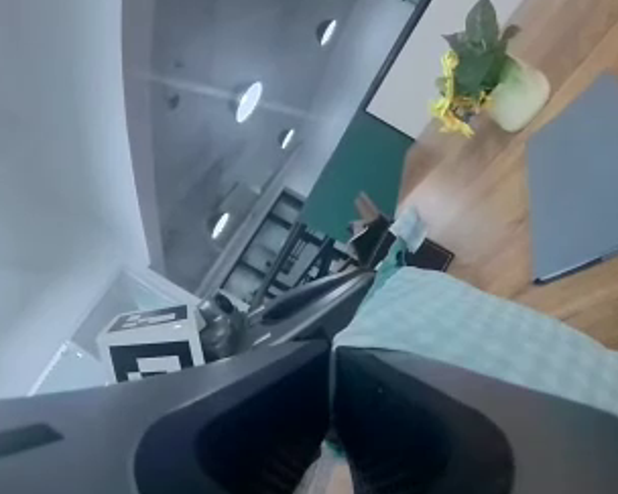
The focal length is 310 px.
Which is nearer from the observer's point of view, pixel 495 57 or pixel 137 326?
pixel 137 326

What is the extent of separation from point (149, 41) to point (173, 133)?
2.269 metres

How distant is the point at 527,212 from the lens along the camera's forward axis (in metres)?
0.314

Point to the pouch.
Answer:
[517,348]

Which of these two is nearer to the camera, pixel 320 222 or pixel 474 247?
pixel 474 247

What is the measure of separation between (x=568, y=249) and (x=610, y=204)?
57mm

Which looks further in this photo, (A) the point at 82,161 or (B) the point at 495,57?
(A) the point at 82,161

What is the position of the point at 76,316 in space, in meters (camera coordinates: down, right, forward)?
(0.752, -2.283, 2.719)

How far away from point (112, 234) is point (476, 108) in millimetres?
3320

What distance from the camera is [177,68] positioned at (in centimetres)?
300.5

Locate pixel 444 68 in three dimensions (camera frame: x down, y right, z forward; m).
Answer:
(-0.271, 0.208, 0.392)

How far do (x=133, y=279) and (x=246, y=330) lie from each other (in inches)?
130.16

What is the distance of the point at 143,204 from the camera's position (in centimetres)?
233.6

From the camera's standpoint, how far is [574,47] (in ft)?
0.962

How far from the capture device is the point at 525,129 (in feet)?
1.207

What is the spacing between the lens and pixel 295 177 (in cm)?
571.7

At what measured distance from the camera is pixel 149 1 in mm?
1124

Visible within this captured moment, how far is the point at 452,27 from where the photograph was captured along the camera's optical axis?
640 millimetres
